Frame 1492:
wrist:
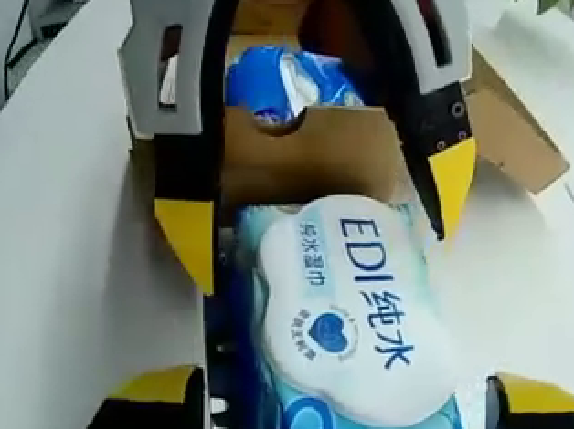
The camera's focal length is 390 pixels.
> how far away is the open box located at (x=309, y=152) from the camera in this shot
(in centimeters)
20.5
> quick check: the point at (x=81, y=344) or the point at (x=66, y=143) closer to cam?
point at (x=81, y=344)
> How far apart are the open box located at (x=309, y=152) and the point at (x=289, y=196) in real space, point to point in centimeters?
3.5
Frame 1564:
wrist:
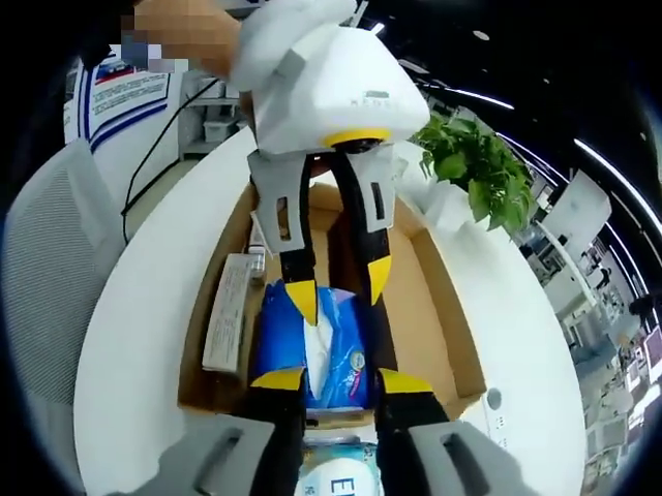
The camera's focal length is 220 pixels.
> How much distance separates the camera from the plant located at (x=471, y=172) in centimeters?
37.5
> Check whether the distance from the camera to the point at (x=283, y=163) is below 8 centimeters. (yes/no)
No
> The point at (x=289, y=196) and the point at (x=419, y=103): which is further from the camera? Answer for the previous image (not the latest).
point at (x=289, y=196)
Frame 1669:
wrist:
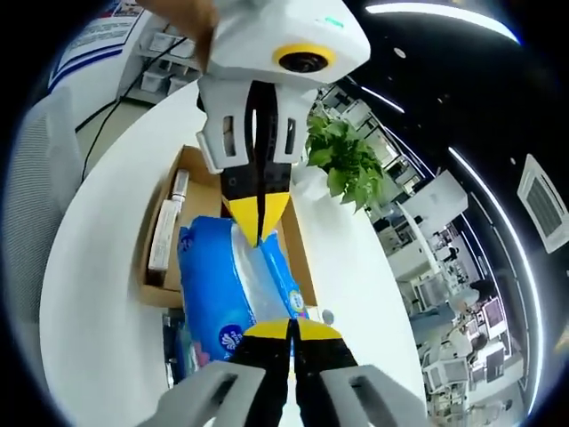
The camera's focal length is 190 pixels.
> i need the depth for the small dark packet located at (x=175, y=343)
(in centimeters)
18.3
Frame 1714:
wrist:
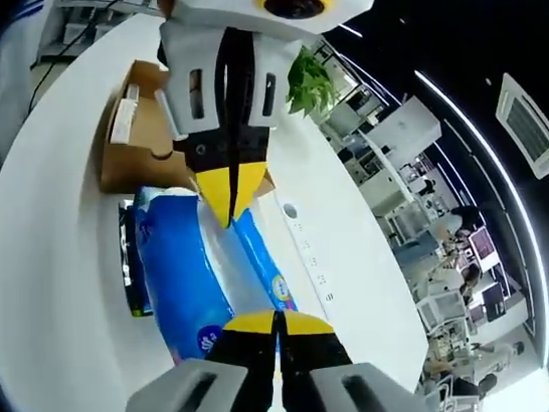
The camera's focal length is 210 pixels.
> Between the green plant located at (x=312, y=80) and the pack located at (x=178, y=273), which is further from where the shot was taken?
green plant
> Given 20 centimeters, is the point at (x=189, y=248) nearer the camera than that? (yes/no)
Yes
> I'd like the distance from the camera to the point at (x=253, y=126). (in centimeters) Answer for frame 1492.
18.7
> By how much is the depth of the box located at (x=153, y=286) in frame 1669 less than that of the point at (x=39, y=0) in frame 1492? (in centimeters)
167.9
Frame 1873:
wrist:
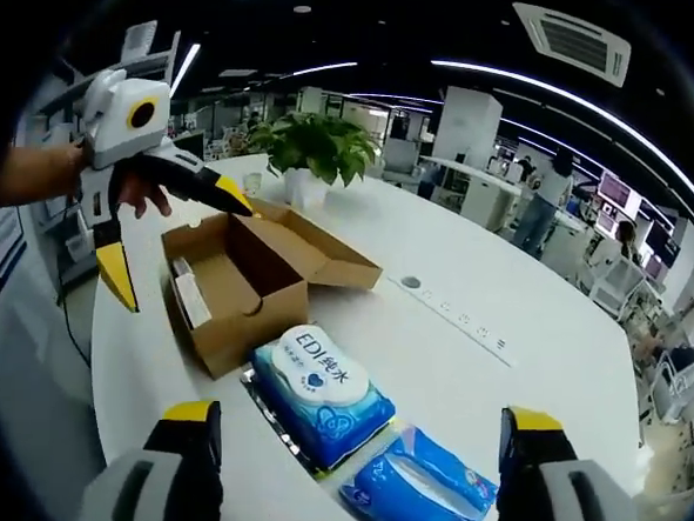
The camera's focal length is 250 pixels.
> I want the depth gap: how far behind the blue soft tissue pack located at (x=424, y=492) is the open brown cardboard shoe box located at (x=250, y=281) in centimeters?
29.5
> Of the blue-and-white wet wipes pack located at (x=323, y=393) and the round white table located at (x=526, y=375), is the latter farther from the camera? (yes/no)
Yes
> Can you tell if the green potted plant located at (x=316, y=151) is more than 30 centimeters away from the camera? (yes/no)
Yes
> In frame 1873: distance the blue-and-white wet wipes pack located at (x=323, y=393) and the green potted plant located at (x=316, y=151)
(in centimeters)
61.2
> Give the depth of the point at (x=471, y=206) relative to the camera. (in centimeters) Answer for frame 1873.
281.4
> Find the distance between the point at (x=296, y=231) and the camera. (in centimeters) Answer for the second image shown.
12.9
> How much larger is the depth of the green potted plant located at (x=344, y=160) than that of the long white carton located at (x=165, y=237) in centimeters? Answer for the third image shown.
32.4
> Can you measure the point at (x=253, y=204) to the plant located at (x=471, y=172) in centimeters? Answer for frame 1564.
43.2
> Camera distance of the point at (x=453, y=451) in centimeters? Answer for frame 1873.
20.1
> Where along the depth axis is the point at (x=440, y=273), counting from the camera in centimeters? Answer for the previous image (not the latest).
176.3
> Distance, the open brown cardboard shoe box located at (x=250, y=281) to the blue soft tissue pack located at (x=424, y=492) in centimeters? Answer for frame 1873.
40.6
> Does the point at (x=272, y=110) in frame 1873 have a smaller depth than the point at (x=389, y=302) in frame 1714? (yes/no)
No
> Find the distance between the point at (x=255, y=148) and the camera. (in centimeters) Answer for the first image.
19.8
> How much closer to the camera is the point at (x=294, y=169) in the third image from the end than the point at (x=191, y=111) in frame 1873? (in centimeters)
357.7
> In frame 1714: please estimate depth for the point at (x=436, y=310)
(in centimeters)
150.6
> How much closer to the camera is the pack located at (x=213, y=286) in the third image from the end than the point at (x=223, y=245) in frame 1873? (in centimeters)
37.3
